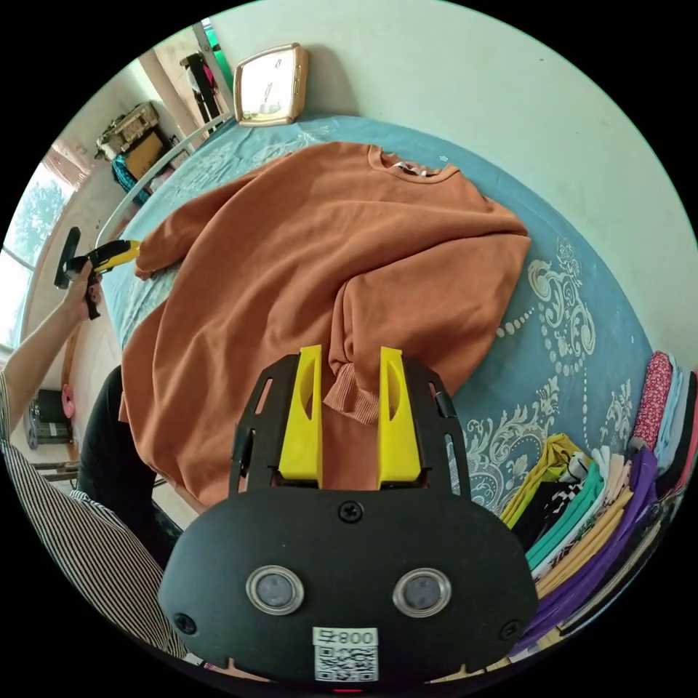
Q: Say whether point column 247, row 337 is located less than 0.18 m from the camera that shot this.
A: No
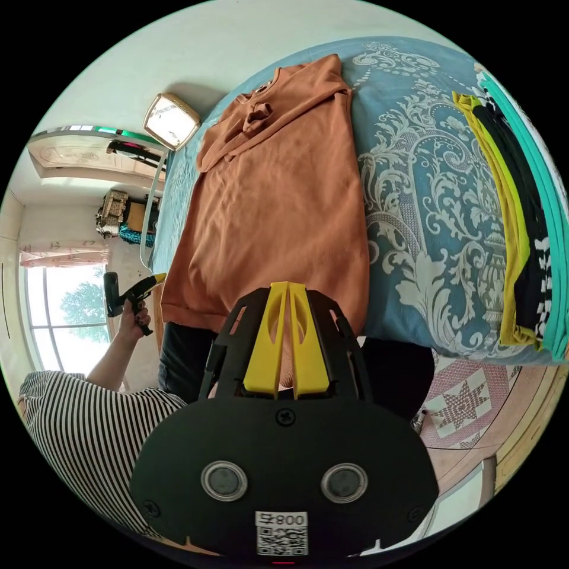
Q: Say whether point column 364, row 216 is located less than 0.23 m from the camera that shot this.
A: Yes
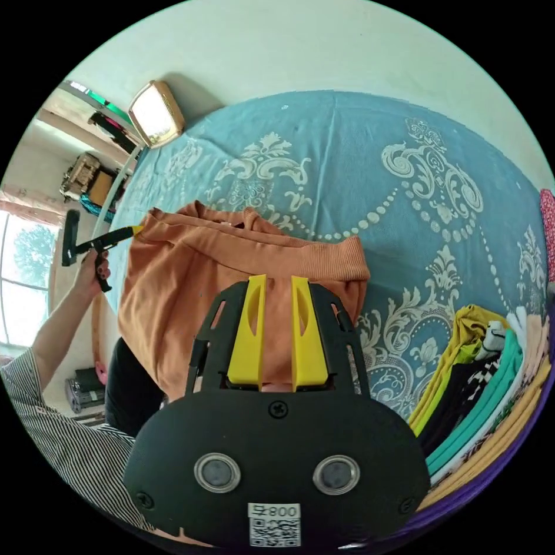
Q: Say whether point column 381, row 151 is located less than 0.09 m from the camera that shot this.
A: No
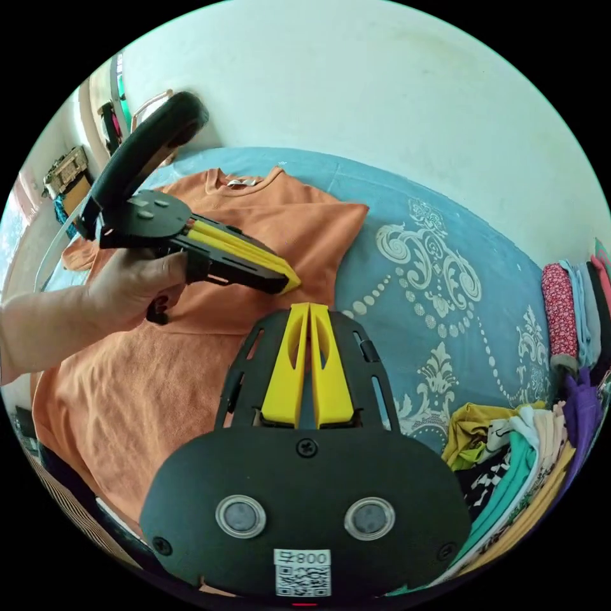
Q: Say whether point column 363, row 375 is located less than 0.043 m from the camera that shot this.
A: No
